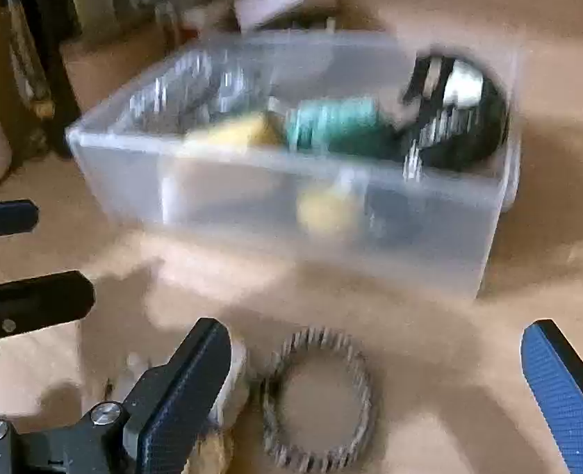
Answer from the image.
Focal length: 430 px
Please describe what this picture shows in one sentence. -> A translucent plastic bin holding assorted soft-looking items stands on a light brown surface, with a dark ring-shaped band and a few other small items in front of it and black gripper parts at the edges of the view.
For my depth test, please say which of the spot at pixel <527, 235> and the point @ <317, 409> is the farther object. Reply in plain English. -> It would be the spot at pixel <527, 235>.
how far past the spot at pixel <253, 429> is the spot at pixel <200, 29>, depth-wise
Answer in mm. Reply in plain English. -> 178 mm behind.
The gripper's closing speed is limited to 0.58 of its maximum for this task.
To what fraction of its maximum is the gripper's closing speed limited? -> The closing speed is limited to 0.58 of its maximum.
Could you estimate how far the point @ <341, 124> is from the camera, in mm? Reply in plain English. -> 205 mm, roughly.
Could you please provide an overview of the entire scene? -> The scene shows a light brown surface with a clear plastic container holding items in teal, yellow, black and grey. Several small items, including a dark textured ring, lie in front of the container. Black parts of a gripper are visible along the left and right edges, and the image is somewhat blurred.
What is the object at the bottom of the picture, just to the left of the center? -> It is a dark, ring-shaped band with a ridged texture, resembling a hair tie.
What's the distance to the spot at pixel <154, 190> from the camera position, in mm? Reply in plain English. -> 247 mm, roughly.
